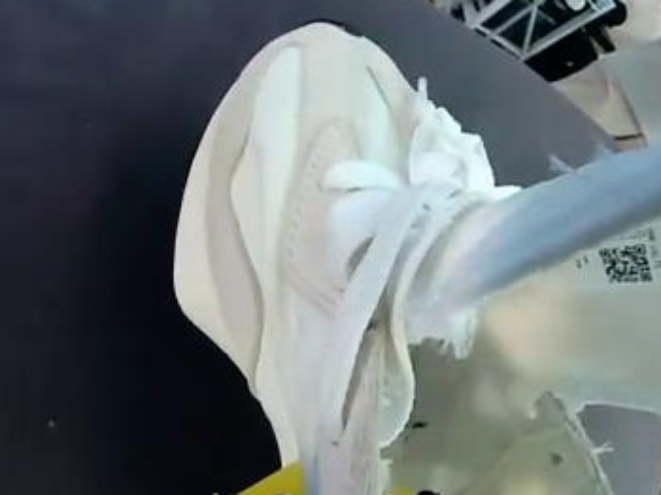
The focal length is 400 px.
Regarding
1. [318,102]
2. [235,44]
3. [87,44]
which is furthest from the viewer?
[235,44]

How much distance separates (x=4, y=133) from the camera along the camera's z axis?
0.558 ft

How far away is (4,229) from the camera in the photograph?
0.161 m

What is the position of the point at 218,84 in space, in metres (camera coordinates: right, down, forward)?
(-0.072, -0.108, 0.239)

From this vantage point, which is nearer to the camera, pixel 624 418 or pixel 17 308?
pixel 17 308

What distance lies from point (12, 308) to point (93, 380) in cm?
5.9

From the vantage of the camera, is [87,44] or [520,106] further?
[520,106]

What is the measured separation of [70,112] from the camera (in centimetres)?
19.2

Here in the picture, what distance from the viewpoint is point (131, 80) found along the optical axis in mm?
214

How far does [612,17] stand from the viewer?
1.661m

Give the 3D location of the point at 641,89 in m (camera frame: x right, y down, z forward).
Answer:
(0.667, -0.374, 0.626)

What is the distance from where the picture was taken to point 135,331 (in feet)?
0.594

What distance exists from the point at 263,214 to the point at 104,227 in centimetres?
12.8

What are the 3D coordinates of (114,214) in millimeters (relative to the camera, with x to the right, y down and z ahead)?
(-115, -21, 191)

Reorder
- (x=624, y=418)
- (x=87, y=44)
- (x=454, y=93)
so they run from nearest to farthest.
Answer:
(x=87, y=44), (x=454, y=93), (x=624, y=418)

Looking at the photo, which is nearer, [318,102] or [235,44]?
[318,102]

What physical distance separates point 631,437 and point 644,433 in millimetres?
65

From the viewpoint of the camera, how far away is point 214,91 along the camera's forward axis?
23.6cm

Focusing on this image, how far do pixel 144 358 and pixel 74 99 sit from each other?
0.161m

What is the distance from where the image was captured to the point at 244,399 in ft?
0.642

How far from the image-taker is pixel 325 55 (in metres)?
0.122

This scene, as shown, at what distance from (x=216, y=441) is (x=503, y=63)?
1.569 feet

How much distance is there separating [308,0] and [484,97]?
0.642 feet
